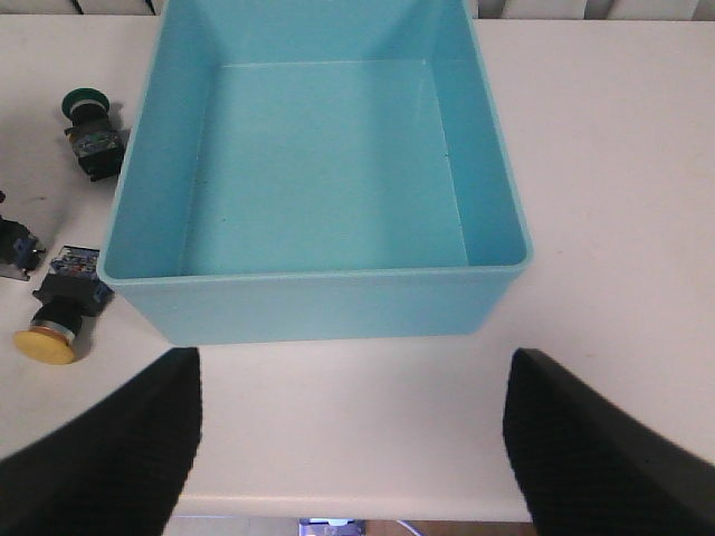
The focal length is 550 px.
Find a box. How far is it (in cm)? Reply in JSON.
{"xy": [316, 190], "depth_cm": 45.8}
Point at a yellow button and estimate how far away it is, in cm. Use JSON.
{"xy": [40, 345], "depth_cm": 36.1}
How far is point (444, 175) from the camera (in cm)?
46.5
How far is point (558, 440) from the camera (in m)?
0.093
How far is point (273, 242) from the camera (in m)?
0.429
